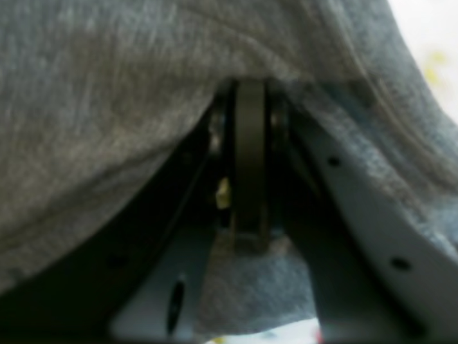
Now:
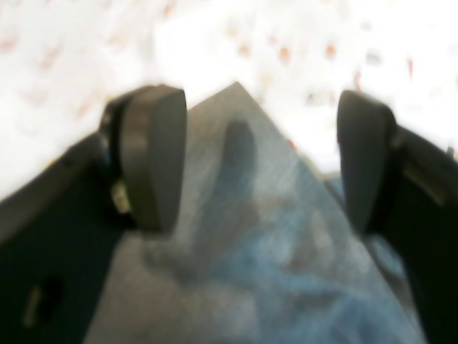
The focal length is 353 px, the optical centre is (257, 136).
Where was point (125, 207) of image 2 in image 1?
on the gripper
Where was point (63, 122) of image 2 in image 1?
out of view
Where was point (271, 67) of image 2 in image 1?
out of view
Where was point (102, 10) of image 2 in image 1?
out of view
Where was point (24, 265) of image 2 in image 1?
on the gripper
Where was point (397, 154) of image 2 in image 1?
on the gripper
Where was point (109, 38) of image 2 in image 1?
out of view
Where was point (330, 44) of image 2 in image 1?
out of view
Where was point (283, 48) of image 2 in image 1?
out of view
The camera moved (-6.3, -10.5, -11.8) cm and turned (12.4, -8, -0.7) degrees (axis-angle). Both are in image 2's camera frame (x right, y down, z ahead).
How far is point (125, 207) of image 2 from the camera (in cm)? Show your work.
In image 1: it moves with the camera, so can't triangulate
Depth ≈ 9.1 cm
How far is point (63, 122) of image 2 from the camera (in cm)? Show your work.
In image 1: out of view, so can't triangulate
Depth ≈ 21.3 cm
